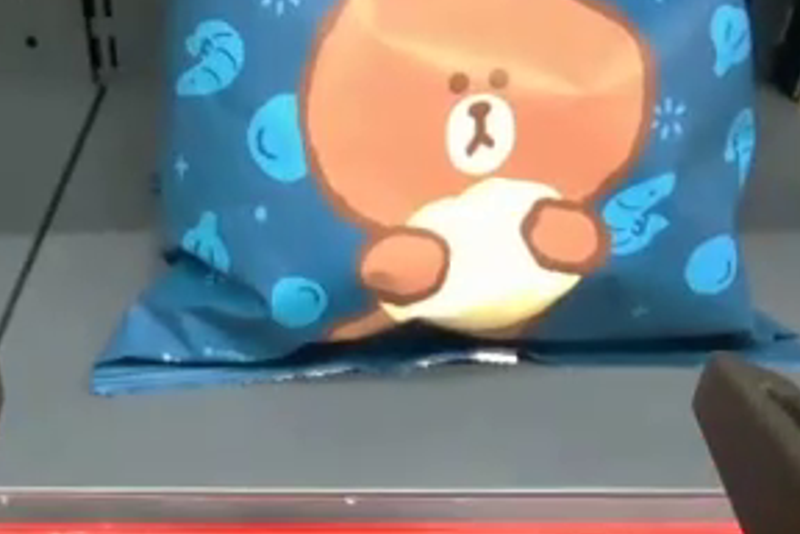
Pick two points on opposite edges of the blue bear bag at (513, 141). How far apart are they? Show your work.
True size ≈ 15.9 cm
Opposite edges: (166, 148), (755, 137)
Size in pixels = √((755 − 166)² + (148 − 137)²) = 589 px
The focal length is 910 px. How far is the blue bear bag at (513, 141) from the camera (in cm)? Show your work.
Depth = focal length × true size / size in pixels = 910 × 15.9 / 589 = 24.6 cm
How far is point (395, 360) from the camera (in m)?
0.266
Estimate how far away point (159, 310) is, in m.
0.261
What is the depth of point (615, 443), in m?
0.244
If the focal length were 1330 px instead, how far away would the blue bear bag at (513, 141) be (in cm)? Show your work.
Depth = focal length × true size / size in pixels = 1330 × 15.9 / 589 = 35.9 cm
